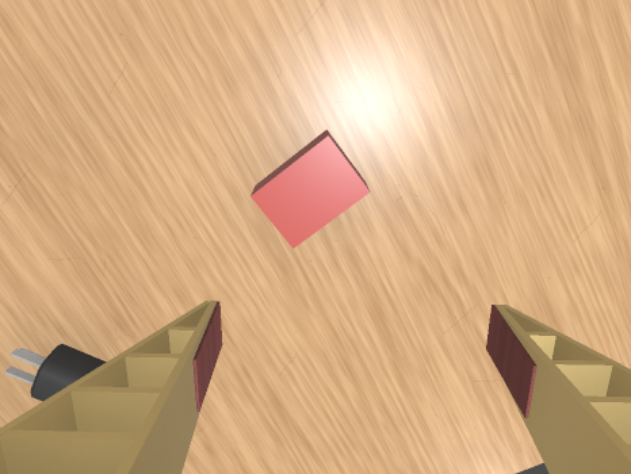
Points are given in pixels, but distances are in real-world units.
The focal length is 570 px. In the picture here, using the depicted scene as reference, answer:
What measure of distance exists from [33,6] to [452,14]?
20.2cm

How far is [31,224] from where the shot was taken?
308mm

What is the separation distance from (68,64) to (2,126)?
0.05 meters

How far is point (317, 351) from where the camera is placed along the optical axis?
1.091ft

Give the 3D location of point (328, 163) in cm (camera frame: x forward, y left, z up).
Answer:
(27.4, -0.6, 3.5)

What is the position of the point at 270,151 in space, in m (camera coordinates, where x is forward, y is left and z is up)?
(0.298, 0.024, 0.045)

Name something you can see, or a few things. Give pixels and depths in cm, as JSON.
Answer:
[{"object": "block", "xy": [309, 190], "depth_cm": 27.8}, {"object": "charger", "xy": [53, 369], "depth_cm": 30.3}]

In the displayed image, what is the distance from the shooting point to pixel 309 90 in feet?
0.95

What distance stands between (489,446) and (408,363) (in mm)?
80

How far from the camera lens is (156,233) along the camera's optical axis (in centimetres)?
31.0

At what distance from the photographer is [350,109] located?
29.2cm

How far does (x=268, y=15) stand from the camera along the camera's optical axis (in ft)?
0.92

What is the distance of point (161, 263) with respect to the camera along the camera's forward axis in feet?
1.03

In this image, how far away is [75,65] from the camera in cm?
28.4
